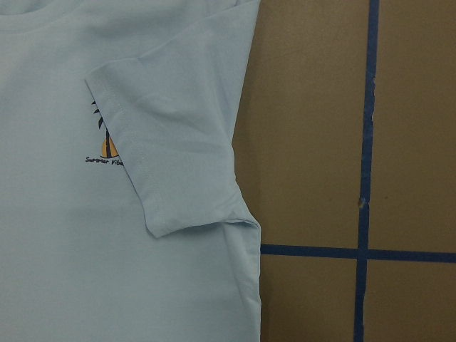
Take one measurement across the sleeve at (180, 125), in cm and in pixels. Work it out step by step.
True size ≈ 19.0 cm
Edge pixels: (171, 39), (191, 226)
Size in pixels = sqrt((191 - 171)^2 + (226 - 39)^2) = 188 px
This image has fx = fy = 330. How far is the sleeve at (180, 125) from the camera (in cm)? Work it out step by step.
Depth = focal length * true size / size in pixels = 330 * 19.0 / 188 = 33.4 cm
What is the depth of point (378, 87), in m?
0.329
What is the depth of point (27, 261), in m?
0.327
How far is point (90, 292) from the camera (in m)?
0.326
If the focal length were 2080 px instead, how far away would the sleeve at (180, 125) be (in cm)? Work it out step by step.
Depth = focal length * true size / size in pixels = 2080 * 19.0 / 188 = 210.2 cm
